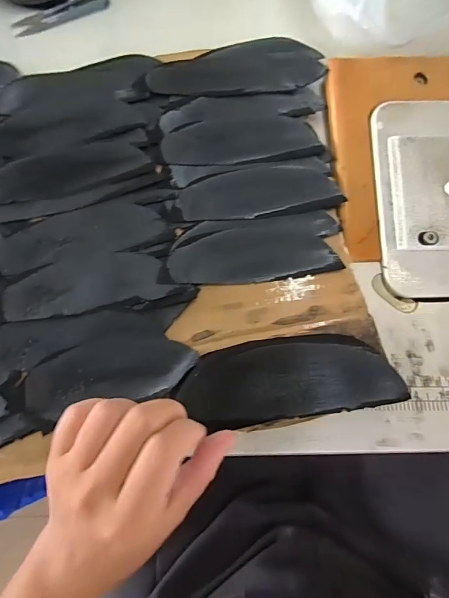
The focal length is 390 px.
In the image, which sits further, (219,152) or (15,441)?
(219,152)

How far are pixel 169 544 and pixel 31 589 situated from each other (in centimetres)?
27.7

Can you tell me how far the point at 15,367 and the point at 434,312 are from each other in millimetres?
331

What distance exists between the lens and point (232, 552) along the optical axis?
16.07 inches

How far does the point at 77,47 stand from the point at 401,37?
12.34 inches

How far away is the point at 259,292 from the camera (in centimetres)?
31.3

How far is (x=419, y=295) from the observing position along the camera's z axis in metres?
0.32

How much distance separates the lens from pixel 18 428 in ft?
0.94

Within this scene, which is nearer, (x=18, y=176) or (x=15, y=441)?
(x=15, y=441)

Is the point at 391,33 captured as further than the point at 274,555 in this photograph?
No

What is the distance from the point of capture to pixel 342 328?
304mm

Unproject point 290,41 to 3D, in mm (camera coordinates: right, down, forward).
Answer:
(68, -264, 392)

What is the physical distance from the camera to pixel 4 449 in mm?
283

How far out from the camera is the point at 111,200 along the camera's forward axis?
33.4 cm

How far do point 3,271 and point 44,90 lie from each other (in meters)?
0.18

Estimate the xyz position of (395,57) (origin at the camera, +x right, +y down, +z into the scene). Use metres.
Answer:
(0.159, -0.226, 0.355)

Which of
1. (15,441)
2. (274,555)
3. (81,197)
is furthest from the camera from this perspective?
(274,555)

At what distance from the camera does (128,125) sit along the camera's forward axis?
1.157ft

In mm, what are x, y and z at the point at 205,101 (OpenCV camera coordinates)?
(-18, -185, 361)

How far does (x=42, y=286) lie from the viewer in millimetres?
315

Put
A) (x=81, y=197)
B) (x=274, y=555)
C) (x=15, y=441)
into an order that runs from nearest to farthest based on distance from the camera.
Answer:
(x=15, y=441)
(x=81, y=197)
(x=274, y=555)

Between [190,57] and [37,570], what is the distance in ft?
1.40

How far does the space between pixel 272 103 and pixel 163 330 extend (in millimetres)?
234
